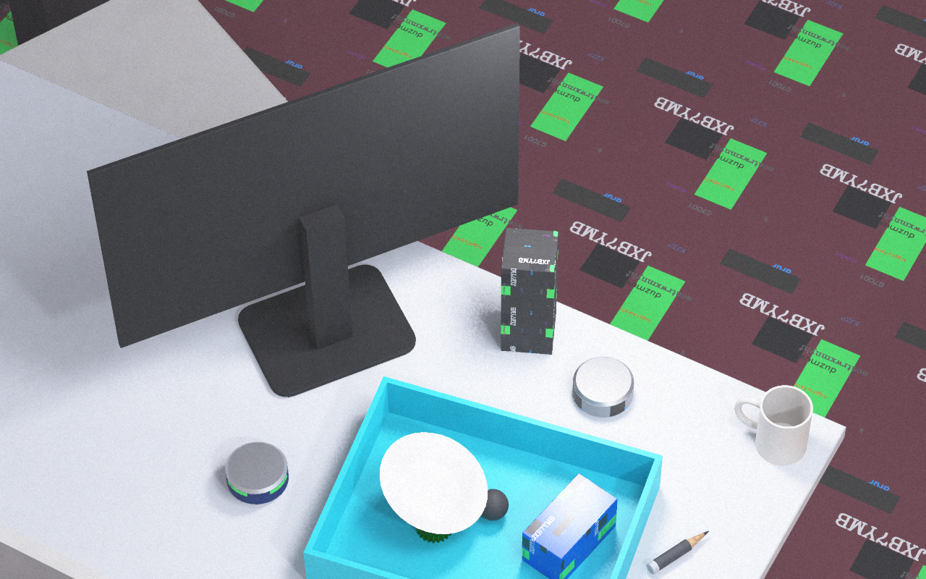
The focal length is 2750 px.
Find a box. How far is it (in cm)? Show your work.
Pixel: (529, 290)
Edge pixels: (501, 290), (556, 292)
Size in the image = sqrt((556 - 501)**2 + (292 - 290)**2) = 55 px
Real size ~ 7.6 cm
Depth = focal length * real size / size in the image = 2750 * 7.6 / 55 = 380.0 cm
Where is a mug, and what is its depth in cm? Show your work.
Pixel: (780, 423)
Edge pixels: (768, 391), (791, 464)
Size in the image = sqrt((791 - 768)**2 + (464 - 391)**2) = 77 px
Real size ~ 10.6 cm
Depth = focal length * real size / size in the image = 2750 * 10.6 / 77 = 378.6 cm
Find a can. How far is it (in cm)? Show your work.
Pixel: (257, 472)
Edge pixels: (256, 441), (256, 504)
Size in the image = 504 - 441 = 63 px
Real size ~ 8.8 cm
Depth = focal length * real size / size in the image = 2750 * 8.8 / 63 = 384.1 cm
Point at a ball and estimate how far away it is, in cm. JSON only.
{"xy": [495, 505], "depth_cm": 367.9}
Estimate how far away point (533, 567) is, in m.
3.661
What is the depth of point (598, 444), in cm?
370.1
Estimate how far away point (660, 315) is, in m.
4.737
